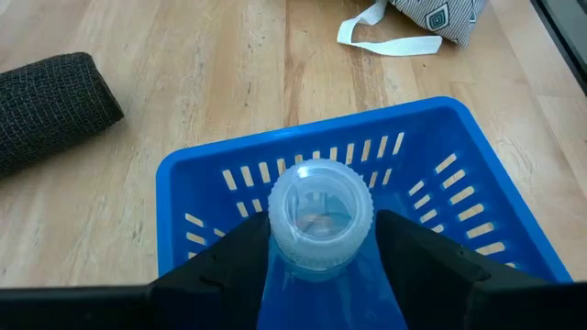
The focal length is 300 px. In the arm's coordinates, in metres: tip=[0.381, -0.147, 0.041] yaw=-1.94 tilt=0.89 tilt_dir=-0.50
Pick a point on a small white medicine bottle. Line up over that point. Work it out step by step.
Small white medicine bottle: pixel (321, 213)
Where the gripper would land: (323, 220)
Gap right in the image ≈ -0.003 m
Gap up in the image ≈ -0.002 m
Image right, in the arm's axes = (cos(yaw), sin(yaw)) = (cos(-1.94), sin(-1.94)) = (-0.361, -0.933)
Image up, in the arm's axes = (-sin(yaw), cos(yaw)) = (0.933, -0.361)
Move = gap right × image right + gap up × image up = -0.003 × (-0.361, -0.933) + (-0.002) × (0.933, -0.361) = (-0.001, 0.004) m
Target = tip + move = (0.381, -0.147) + (-0.001, 0.004) = (0.380, -0.143) m
Length of the move = √((-0.001)² + 0.004²) = 0.004 m
Lined up before the move (within 0.02 m)? 0.004 < 0.02, so yes
